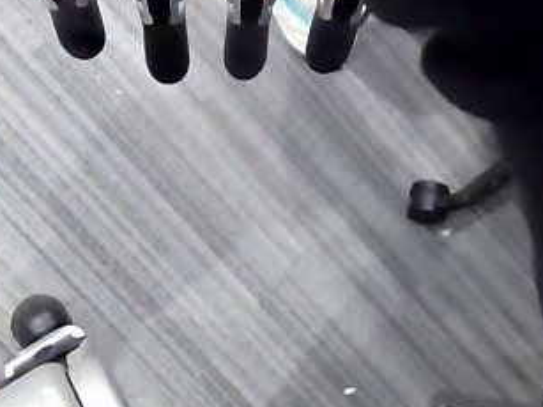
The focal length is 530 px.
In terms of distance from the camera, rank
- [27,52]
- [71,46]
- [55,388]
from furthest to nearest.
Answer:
[27,52], [55,388], [71,46]

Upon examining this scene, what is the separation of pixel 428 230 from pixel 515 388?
0.816ft

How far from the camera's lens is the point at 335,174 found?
725 mm

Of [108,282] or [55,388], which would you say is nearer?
[55,388]

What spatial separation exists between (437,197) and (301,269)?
23.0cm

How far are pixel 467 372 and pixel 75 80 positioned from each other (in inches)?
25.18

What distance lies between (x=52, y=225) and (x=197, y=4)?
0.334 m

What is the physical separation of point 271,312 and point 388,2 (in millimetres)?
633

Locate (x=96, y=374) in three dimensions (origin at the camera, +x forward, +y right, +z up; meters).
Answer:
(0.304, -0.096, -0.092)

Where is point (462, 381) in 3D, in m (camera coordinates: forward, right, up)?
(0.752, 0.258, -0.238)

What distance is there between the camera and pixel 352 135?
2.430 ft

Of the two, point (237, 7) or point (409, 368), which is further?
point (409, 368)

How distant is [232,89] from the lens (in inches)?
27.14

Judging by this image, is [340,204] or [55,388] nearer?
[55,388]

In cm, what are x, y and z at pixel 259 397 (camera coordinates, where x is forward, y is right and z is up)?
(66.1, -1.5, -22.7)

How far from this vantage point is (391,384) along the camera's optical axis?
2.358ft

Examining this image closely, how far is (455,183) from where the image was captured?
0.790 m

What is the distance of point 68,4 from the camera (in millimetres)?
140

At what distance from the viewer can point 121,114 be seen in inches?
25.04

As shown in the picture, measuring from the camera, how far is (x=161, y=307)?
0.632 metres

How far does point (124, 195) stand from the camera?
0.629 metres

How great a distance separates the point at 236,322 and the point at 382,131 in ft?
1.094

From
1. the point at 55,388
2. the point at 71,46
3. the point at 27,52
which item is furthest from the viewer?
the point at 27,52
